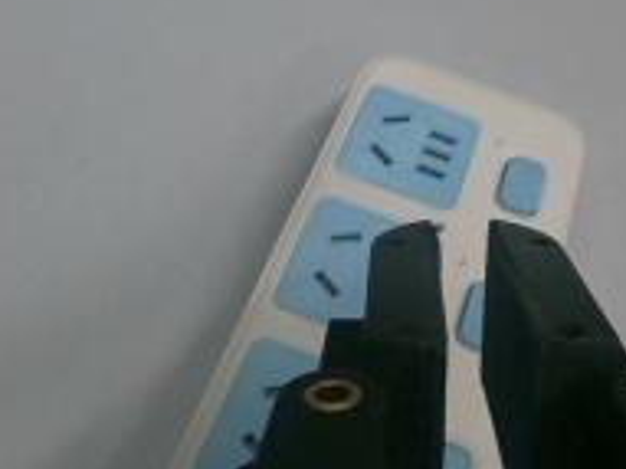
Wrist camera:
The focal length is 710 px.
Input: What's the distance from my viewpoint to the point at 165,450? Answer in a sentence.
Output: That's 0.185 m.
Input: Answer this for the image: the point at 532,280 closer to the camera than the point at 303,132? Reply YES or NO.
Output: YES.
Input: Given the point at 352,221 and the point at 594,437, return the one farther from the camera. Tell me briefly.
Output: the point at 352,221
